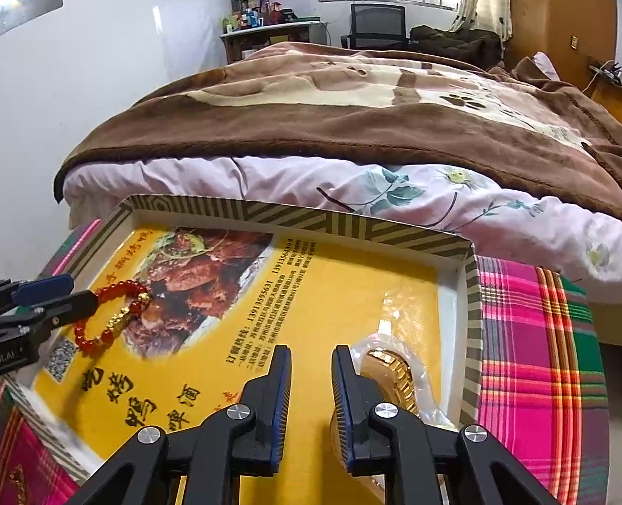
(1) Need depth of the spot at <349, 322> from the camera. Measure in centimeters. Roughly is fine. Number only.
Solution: 18
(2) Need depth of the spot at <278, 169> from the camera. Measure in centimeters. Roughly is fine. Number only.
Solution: 42
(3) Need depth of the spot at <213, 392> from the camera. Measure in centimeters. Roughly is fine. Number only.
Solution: 15
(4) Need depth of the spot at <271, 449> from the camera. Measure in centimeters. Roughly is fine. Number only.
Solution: 6
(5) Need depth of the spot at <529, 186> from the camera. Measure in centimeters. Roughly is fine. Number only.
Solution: 39
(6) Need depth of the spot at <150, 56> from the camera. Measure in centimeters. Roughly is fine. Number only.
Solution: 126
